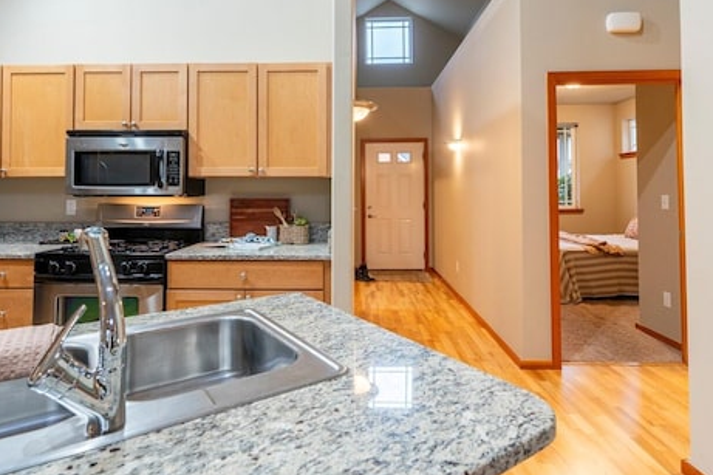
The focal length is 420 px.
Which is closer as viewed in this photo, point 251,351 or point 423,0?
point 251,351

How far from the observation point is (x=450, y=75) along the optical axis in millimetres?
5047

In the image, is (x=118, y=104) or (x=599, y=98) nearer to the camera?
(x=118, y=104)

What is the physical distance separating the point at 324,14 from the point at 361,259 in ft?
14.0

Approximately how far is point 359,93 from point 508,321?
14.8 ft

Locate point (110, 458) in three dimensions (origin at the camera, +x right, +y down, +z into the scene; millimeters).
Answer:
(-301, 270, 520)

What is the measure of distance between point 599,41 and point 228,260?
9.07 feet

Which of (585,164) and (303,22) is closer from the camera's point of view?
(303,22)

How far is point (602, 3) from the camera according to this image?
273 centimetres

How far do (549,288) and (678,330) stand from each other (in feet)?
4.13

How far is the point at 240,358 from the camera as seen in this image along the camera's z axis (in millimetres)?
1100

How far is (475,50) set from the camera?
388 cm

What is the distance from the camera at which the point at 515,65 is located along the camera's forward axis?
2.85m

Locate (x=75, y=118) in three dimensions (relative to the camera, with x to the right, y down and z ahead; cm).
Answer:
(-182, -77, 269)

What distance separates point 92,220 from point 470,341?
3025 mm

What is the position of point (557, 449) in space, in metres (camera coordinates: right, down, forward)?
(0.94, 0.99, 1.98)

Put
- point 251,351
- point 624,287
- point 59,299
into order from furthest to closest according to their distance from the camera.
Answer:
point 624,287 > point 59,299 > point 251,351

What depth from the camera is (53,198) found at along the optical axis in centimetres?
300

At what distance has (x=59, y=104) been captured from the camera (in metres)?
2.69

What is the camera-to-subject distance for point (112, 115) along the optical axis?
8.84 ft

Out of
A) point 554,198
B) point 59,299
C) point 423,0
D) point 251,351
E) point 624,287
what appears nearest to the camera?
point 251,351

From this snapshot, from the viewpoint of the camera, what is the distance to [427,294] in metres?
5.14

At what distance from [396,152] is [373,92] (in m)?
1.00
